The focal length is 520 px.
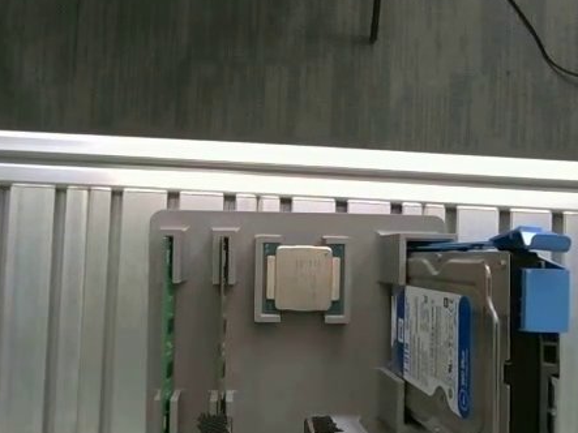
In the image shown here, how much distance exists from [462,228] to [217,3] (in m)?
1.033

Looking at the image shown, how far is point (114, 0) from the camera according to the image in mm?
1194

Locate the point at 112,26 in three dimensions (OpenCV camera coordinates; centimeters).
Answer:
(-41.3, -44.5, 118.7)

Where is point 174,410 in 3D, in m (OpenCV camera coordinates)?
(-0.074, 0.126, 0.322)

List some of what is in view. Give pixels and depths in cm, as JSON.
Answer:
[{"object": "ram", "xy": [168, 325], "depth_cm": 33.2}, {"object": "upright hard drive", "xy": [454, 352], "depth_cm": 26.3}, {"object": "grey holder", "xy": [245, 378], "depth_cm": 34.7}, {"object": "square silver processor", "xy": [298, 278], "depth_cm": 34.4}]

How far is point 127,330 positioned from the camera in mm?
347

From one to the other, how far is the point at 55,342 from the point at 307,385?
7.02 inches

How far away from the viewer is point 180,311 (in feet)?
1.133

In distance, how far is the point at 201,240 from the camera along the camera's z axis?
1.155 feet

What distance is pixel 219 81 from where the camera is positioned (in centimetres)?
121.1

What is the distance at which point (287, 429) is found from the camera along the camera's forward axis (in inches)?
13.70

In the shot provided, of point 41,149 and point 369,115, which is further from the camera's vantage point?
point 369,115

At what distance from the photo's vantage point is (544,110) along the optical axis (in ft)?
4.329

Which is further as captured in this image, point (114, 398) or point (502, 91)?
point (502, 91)

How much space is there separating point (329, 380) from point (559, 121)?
3.951 ft

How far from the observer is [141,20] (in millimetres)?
1198

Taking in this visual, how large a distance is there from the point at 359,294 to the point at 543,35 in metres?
1.238

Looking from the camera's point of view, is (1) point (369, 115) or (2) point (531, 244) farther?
(1) point (369, 115)
